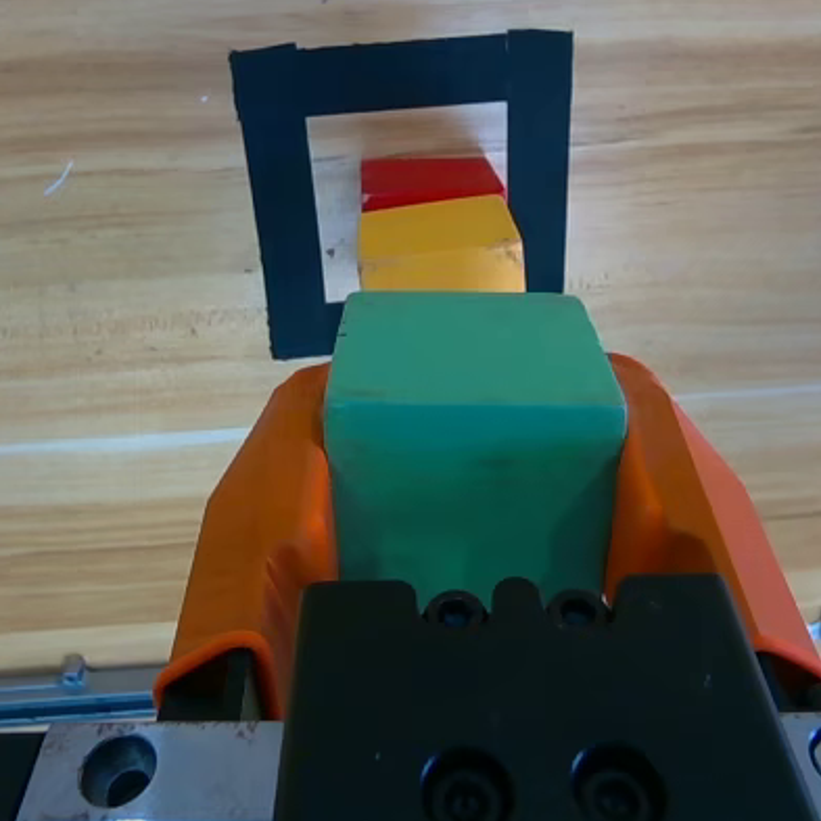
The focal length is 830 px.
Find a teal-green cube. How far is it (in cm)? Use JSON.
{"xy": [475, 410], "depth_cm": 11.2}
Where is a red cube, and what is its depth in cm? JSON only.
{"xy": [391, 180], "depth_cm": 23.7}
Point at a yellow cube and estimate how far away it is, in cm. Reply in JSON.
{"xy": [456, 243], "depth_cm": 19.4}
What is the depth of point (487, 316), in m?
0.131
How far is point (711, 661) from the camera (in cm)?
7.3
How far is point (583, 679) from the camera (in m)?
0.071
